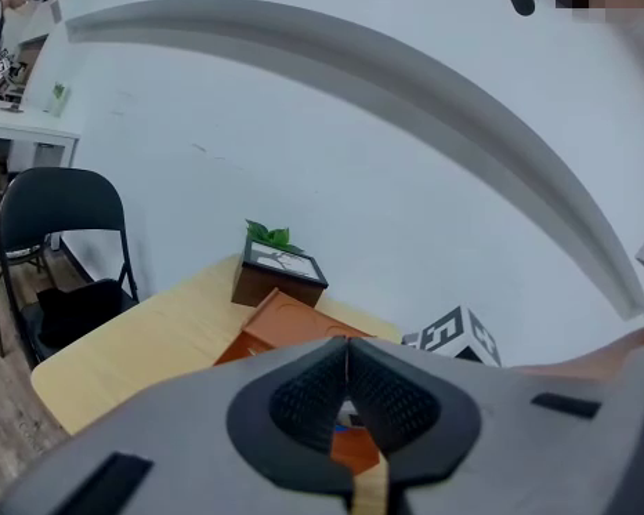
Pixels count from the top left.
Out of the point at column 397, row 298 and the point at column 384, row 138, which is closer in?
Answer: The point at column 384, row 138.
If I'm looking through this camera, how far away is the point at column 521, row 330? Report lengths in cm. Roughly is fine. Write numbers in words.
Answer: Sixty-six centimetres.
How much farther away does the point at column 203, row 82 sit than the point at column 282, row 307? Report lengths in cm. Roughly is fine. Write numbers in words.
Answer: Seventeen centimetres.
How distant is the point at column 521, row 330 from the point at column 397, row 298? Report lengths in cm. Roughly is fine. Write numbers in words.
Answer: Sixty-four centimetres.
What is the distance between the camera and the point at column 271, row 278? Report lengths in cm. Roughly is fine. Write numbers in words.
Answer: Forty-six centimetres.
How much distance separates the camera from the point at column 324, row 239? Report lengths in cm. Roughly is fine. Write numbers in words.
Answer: Sixty-eight centimetres.
